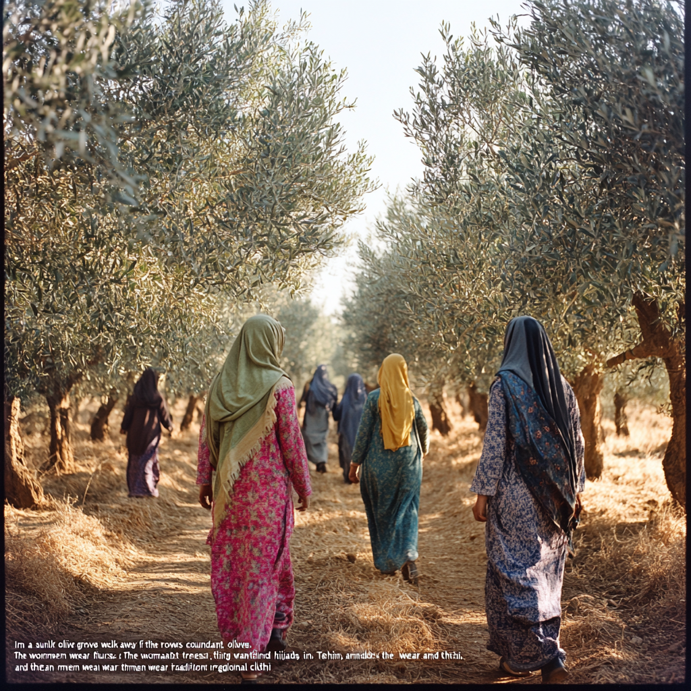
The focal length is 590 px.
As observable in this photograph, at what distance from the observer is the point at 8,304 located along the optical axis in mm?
5316

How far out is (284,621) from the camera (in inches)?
165

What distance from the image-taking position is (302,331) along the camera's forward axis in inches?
811

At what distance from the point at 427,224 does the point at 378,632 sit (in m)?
5.27

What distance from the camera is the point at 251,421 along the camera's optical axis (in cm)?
403

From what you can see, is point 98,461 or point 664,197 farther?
point 98,461

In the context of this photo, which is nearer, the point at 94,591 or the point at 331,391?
the point at 94,591

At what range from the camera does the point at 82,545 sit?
20.1 feet

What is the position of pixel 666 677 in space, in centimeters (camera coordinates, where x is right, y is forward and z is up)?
(202, 373, -209)

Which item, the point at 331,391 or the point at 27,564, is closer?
the point at 27,564

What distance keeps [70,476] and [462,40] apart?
29.8 feet

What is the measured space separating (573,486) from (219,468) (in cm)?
238

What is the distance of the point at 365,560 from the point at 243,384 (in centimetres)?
352

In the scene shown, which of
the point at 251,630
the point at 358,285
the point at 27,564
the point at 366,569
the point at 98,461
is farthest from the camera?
the point at 358,285

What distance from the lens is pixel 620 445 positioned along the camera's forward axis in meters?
15.7

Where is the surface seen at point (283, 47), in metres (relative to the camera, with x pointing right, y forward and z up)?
(-0.65, 6.25, 3.15)

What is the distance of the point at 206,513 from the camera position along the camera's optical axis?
9.73 meters

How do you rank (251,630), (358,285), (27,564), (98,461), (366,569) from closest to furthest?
(251,630) → (27,564) → (366,569) → (98,461) → (358,285)

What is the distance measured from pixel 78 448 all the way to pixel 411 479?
10468mm

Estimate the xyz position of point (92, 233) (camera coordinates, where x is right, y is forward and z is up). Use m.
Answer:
(-2.07, 4.84, 0.92)

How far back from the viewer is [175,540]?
303 inches

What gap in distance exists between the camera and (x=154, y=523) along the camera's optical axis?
323 inches

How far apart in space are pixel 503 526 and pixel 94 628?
326cm
